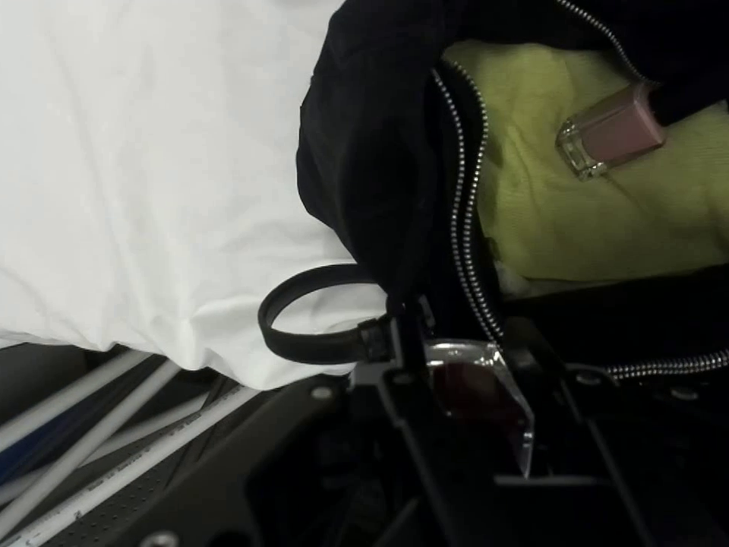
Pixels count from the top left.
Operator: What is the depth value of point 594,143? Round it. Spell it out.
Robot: twenty-eight centimetres
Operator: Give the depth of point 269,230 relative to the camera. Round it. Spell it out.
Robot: thirty-nine centimetres
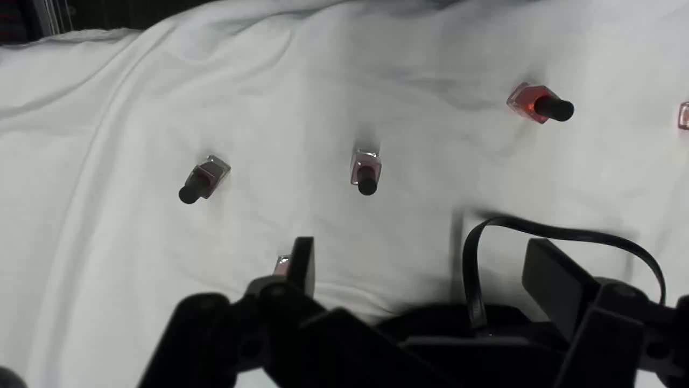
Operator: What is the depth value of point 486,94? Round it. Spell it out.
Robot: forty centimetres
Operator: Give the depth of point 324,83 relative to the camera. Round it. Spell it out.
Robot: forty centimetres
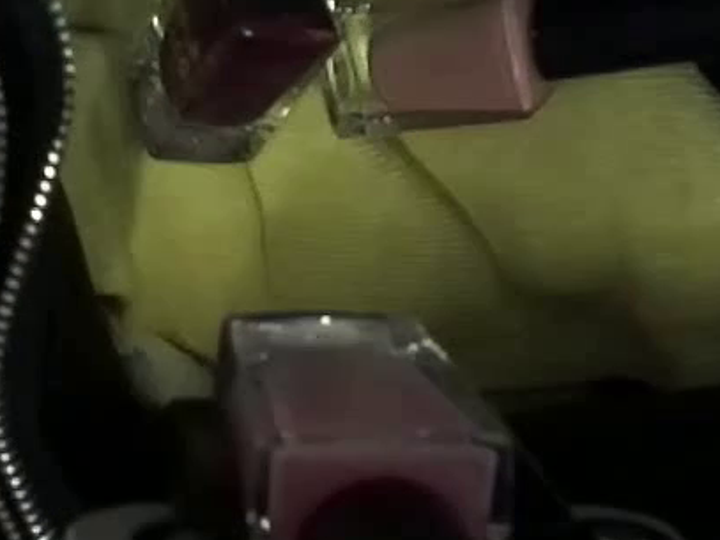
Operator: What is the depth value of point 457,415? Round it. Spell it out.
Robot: fifteen centimetres
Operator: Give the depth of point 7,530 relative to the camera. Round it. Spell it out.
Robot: eighteen centimetres
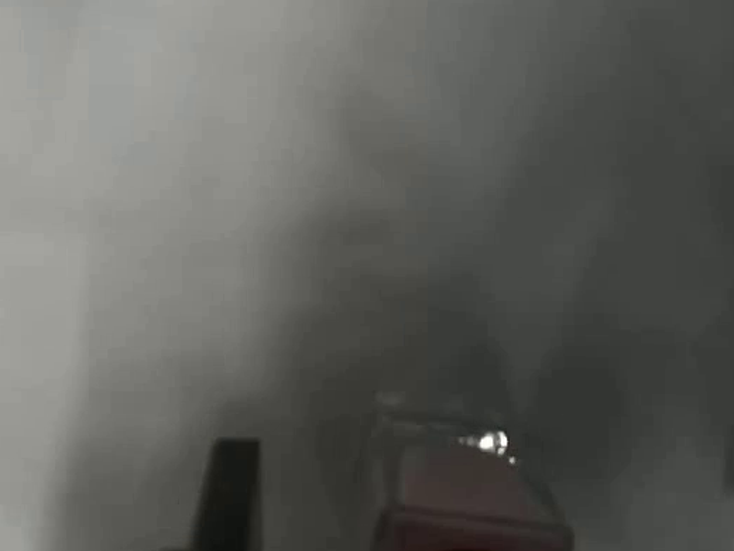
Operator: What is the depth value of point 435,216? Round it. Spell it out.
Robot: seventeen centimetres
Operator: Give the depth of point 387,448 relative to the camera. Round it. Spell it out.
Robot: fifteen centimetres
